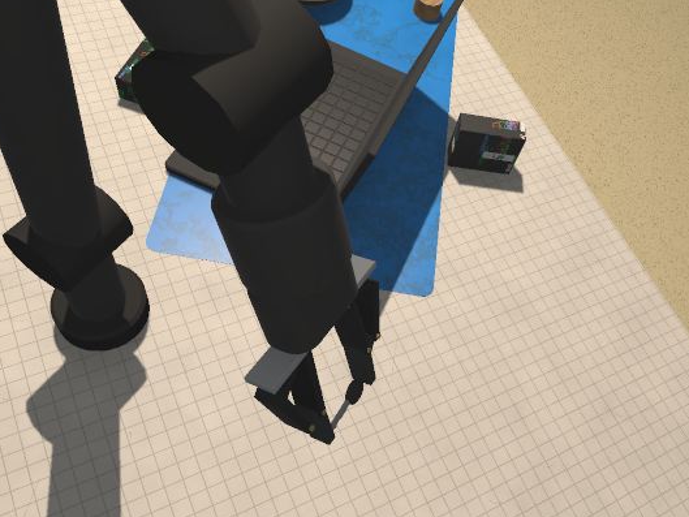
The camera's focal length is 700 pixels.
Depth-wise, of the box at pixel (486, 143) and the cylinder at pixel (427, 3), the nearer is the box.
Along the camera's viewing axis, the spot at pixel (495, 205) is 91.5 cm out.
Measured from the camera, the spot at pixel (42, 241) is 60.5 cm away.
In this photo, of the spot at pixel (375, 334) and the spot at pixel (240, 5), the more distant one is the spot at pixel (375, 334).
